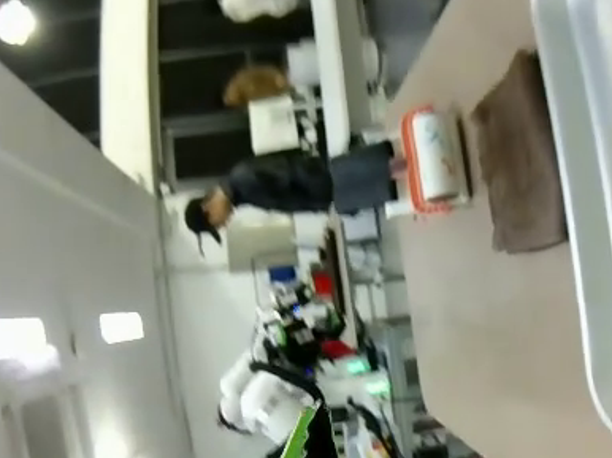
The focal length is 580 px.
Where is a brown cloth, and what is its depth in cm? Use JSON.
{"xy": [511, 119], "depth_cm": 52.1}
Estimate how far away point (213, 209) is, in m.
2.640
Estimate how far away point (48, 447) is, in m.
2.660
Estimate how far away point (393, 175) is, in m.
0.734
